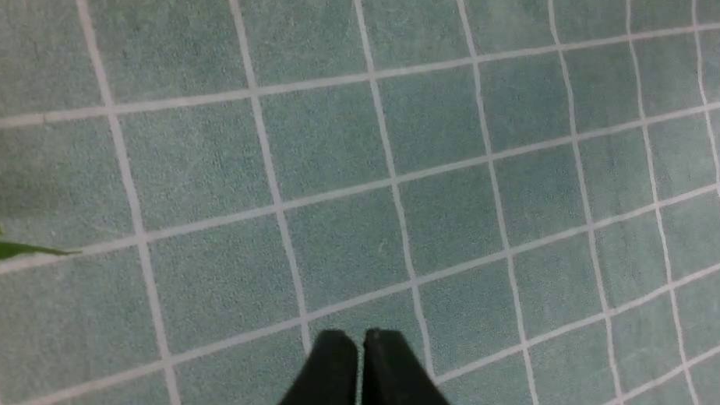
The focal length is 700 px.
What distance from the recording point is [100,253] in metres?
0.210

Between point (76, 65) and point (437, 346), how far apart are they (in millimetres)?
162

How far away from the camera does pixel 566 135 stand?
12.14 inches

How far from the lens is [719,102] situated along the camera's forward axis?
0.362 metres

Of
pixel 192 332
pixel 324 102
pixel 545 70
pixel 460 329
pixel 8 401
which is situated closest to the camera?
pixel 8 401

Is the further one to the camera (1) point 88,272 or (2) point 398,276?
(2) point 398,276

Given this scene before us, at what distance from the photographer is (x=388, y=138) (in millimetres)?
263

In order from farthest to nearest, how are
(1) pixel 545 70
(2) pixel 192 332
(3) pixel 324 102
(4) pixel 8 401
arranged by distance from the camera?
1. (1) pixel 545 70
2. (3) pixel 324 102
3. (2) pixel 192 332
4. (4) pixel 8 401

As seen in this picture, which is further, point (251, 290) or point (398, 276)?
point (398, 276)

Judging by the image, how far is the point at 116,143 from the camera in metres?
0.213

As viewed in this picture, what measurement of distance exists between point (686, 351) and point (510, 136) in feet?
0.479

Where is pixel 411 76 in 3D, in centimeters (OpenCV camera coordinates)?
(1.9, -4.8, 26.9)

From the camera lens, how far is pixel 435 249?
0.891ft

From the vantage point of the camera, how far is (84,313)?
0.207 meters

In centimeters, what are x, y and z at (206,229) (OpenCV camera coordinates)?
(-5.0, 0.9, 22.6)

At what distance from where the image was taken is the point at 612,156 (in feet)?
1.056

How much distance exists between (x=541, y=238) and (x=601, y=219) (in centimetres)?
3.7

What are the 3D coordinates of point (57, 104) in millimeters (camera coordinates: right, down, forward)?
(-88, -29, 205)

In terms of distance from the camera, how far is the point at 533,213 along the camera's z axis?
29.8cm

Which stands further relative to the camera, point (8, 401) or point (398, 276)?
point (398, 276)

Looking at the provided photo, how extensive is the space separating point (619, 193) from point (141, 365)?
22.1cm

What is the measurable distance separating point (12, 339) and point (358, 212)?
0.388 ft

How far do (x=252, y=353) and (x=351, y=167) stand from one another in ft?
0.245
